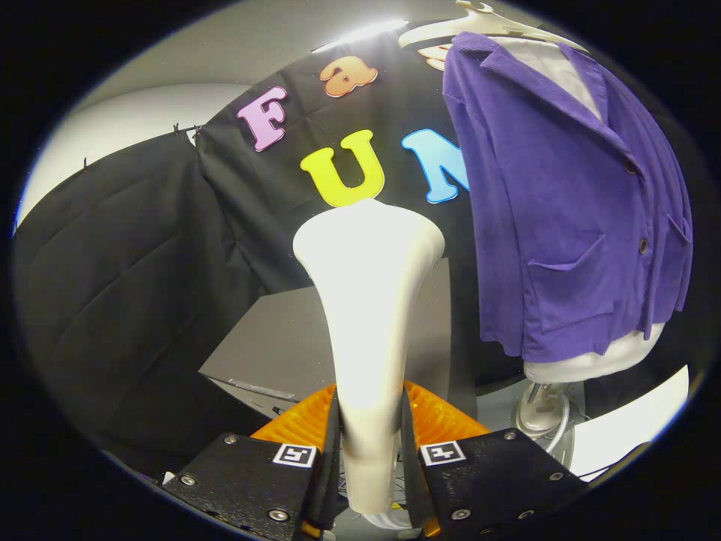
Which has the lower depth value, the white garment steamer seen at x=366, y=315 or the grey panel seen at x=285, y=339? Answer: The white garment steamer
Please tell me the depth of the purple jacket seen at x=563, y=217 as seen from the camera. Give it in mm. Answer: 218 mm
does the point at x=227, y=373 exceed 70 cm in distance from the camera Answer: No
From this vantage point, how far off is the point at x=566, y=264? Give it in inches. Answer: 9.6 in
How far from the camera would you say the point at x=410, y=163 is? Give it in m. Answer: 0.777 m
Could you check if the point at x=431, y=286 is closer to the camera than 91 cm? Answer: Yes
